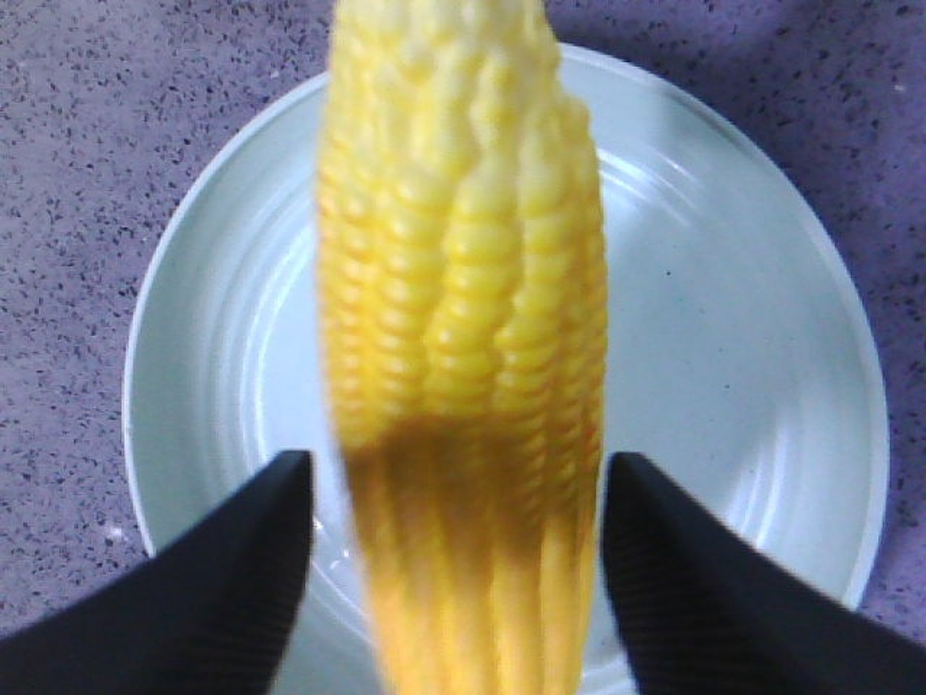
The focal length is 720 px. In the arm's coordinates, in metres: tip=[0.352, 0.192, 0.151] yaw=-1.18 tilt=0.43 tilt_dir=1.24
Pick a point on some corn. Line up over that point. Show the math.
Corn: at (460, 242)
Going straight down, the gripper lands at: (463, 503)
Error right in the image ≈ 0.006 m
Error up in the image ≈ 0.043 m
Image right, in the arm's axes = (cos(yaw), sin(yaw)) = (cos(-1.18), sin(-1.18)) = (0.381, -0.925)
Image up, in the arm's axes = (-sin(yaw), cos(yaw)) = (0.925, 0.381)
Move = error right · image right + error up · image up = 0.006 · (0.381, -0.925) + 0.043 · (0.925, 0.381) = (0.042, 0.011) m
New position = tip + move = (0.352, 0.192) + (0.042, 0.011) = (0.394, 0.203) m
Length of the move = √(0.042² + 0.011²) = 0.043 m
Lined up before moving (within 0.02 m)? 0.043 ≥ 0.02, so no
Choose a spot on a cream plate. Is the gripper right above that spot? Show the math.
Cream plate: at (744, 375)
Going straight down, the gripper lands at: (463, 503)
Error right in the image ≈ 0.046 m
Error up in the image ≈ 0.015 m
Image right, in the arm's axes = (cos(yaw), sin(yaw)) = (cos(-1.18), sin(-1.18)) = (0.381, -0.925)
Image up, in the arm's axes = (-sin(yaw), cos(yaw)) = (0.925, 0.381)
Move = error right · image right + error up · image up = 0.046 · (0.381, -0.925) + 0.015 · (0.925, 0.381) = (0.031, -0.037) m
New position = tip + move = (0.352, 0.192) + (0.031, -0.037) = (0.383, 0.155) m
Length of the move = √(0.031² + (-0.037)²) = 0.048 m
Lined up (within 0.02 m)? 0.048 ≥ 0.02, so no
